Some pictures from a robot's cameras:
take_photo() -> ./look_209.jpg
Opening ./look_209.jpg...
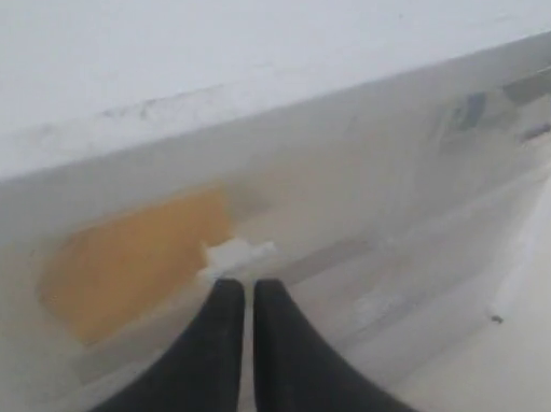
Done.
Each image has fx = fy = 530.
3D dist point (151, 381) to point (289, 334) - 1in
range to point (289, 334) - 4in
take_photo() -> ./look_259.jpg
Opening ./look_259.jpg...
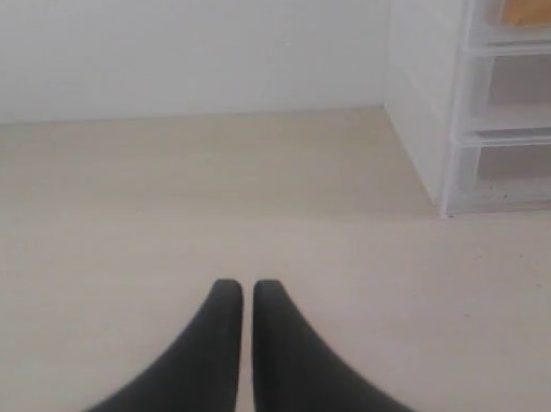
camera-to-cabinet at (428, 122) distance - 20in
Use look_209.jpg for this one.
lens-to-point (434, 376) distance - 15in
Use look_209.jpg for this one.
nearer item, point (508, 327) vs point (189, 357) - Point (189, 357)
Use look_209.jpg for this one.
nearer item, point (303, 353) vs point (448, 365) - Point (303, 353)
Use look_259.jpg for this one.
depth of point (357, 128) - 26in
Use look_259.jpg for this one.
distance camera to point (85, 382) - 14in
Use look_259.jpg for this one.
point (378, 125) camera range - 26in
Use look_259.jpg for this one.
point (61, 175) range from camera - 24in
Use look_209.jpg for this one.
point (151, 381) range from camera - 3in
